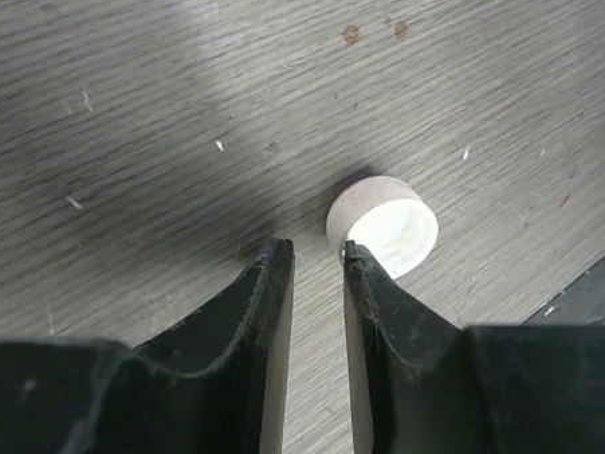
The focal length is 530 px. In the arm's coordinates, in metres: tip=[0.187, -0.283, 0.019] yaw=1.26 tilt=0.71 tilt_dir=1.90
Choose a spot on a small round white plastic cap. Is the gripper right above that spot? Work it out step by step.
Small round white plastic cap: at (377, 212)
Going straight down, the gripper lands at: (298, 238)
Error right in the image ≈ 0.018 m
Error up in the image ≈ 0.010 m
Image right, in the arm's axes = (cos(yaw), sin(yaw)) = (cos(1.26), sin(1.26)) = (0.306, 0.952)
Image up, in the arm's axes = (-sin(yaw), cos(yaw)) = (-0.952, 0.306)
Move = error right × image right + error up × image up = 0.018 × (0.306, 0.952) + 0.010 × (-0.952, 0.306) = (-0.004, 0.020) m
New position = tip + move = (0.187, -0.283) + (-0.004, 0.020) = (0.183, -0.263) m
Length of the move = √((-0.004)² + 0.020²) = 0.02040 m
Lined up (within 0.02 m)? 0.02040 ≥ 0.02, so no
